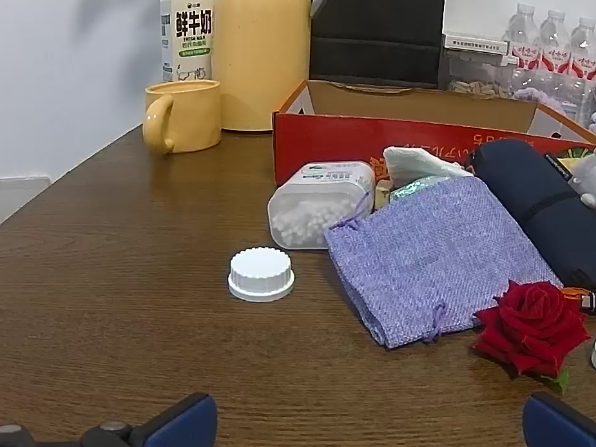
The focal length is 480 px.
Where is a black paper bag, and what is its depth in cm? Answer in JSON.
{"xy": [381, 6], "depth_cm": 66.7}
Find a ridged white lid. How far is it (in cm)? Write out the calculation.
Position in the image: (261, 275)
Opposite edges: (227, 275), (294, 275)
Span in the image = 294 - 227 = 67 px
True span ≈ 4.0 cm
Depth = focal length · true span / span in the image = 480 · 4.0 / 67 = 28.7 cm
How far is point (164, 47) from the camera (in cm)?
64.1
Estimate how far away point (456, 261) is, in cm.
28.5
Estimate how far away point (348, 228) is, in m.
0.293
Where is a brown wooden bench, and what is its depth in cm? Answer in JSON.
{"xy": [52, 299], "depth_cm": 25.9}
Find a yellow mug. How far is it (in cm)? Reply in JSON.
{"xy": [184, 116], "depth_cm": 50.3}
